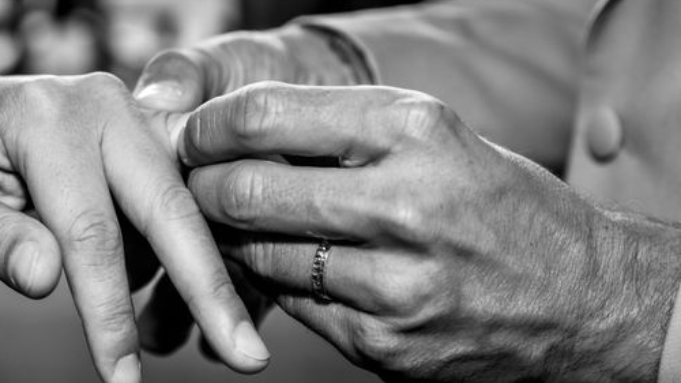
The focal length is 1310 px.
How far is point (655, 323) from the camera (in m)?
0.434
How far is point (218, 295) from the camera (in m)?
0.430
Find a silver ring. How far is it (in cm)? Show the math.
Position in the image: (320, 271)
Opposite edges: (319, 300), (323, 240)
Size in the image = √((323 - 319)² + (300 - 240)²) = 60 px
Actual size ≈ 1.9 cm
Depth = focal length × actual size / size in the image = 1310 × 1.9 / 60 = 41.5 cm
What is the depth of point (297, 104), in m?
0.402
